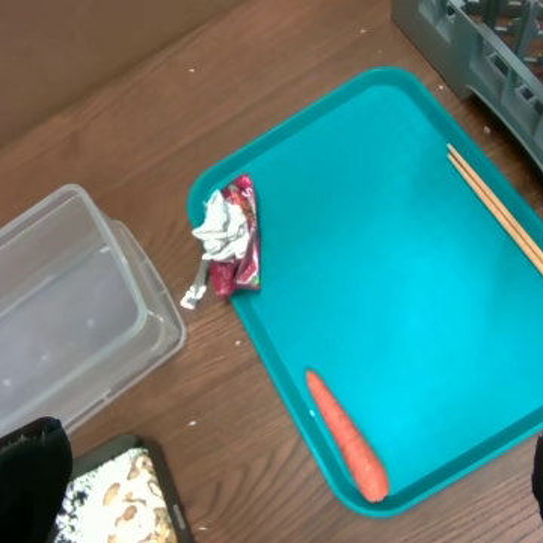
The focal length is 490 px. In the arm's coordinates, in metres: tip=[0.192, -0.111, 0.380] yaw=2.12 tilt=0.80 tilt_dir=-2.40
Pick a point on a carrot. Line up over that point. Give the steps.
Carrot: at (367, 469)
Where the gripper would land: (380, 441)
Gap right in the picture: about -0.012 m
Gap up in the picture: about -0.023 m
Picture right, in the arm's axes = (cos(yaw), sin(yaw)) = (cos(2.12), sin(2.12)) = (-0.522, 0.853)
Picture up, in the arm's axes = (-sin(yaw), cos(yaw)) = (-0.853, -0.522)
Move = gap right * picture right + gap up * picture up = -0.012 * (-0.522, 0.853) + (-0.023) * (-0.853, -0.522) = (0.026, 0.002) m
Goal = tip + move = (0.192, -0.111) + (0.026, 0.002) = (0.218, -0.109) m
Length of the move = sqrt(0.026^2 + 0.002^2) = 0.026 m
Lined up to begin with (within 0.02 m)? 0.026 >= 0.02, so no
